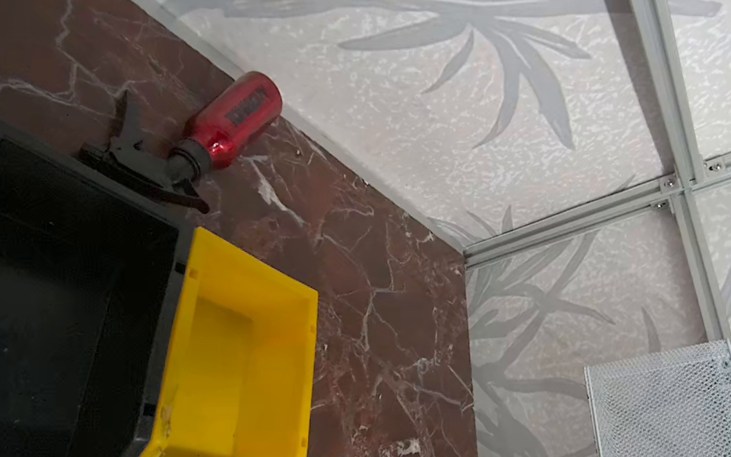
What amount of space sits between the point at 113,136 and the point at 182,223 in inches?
4.82

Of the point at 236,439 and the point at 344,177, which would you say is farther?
the point at 344,177

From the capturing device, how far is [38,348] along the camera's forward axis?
13.17 inches

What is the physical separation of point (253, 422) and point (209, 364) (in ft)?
0.194

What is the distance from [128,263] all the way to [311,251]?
0.217 metres

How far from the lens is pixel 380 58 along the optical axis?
1.941 feet

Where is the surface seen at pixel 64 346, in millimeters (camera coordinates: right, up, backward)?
(-199, -76, -346)

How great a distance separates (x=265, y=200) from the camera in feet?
1.773

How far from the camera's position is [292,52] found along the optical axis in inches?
23.09

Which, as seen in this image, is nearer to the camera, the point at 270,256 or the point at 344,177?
the point at 270,256

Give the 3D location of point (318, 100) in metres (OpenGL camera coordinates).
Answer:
(-0.054, 0.141, -0.644)

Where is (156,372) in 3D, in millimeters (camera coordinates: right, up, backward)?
(-126, -84, -306)

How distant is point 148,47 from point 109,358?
0.892ft

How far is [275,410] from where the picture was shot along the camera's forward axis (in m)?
0.400

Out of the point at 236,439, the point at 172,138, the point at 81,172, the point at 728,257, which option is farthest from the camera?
the point at 728,257

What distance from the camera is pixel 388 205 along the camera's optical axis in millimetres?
730

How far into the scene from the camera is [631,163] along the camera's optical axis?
728mm

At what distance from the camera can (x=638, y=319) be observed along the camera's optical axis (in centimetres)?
71.5

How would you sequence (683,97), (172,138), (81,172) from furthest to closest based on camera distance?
(683,97) > (172,138) > (81,172)

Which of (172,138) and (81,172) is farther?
(172,138)

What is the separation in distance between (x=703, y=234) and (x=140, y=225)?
741 millimetres

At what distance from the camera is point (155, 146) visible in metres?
0.456

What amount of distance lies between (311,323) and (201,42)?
1.018ft
